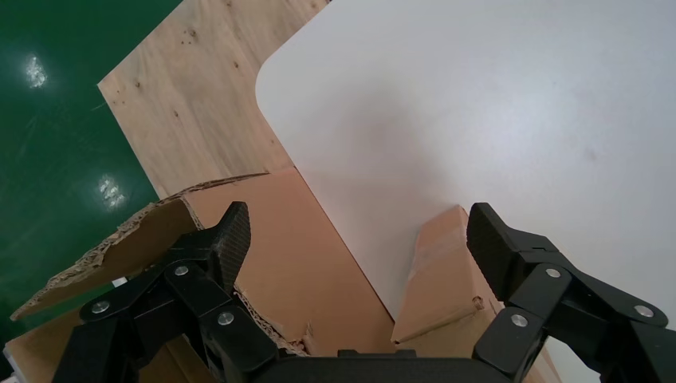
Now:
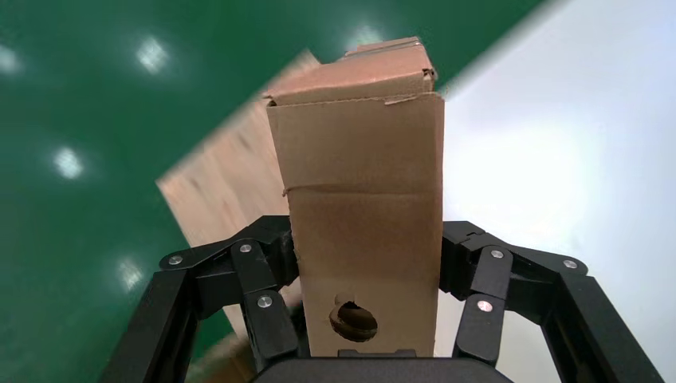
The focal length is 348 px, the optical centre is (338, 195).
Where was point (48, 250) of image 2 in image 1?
out of view
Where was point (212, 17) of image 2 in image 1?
out of view
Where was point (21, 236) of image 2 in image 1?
out of view
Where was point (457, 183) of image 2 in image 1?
[420, 69]
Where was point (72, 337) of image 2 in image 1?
out of view
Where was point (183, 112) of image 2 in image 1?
out of view
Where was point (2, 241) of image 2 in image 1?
out of view
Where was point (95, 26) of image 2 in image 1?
out of view
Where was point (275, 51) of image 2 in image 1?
out of view
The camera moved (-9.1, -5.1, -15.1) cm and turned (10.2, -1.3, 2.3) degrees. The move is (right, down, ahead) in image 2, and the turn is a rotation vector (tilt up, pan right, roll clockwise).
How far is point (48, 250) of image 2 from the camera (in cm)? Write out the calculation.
In image 1: out of view, so can't triangulate
Depth by eye ≈ 55.8 cm
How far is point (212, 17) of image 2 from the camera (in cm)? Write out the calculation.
In image 1: out of view, so can't triangulate
Depth by eye ≈ 56.4 cm
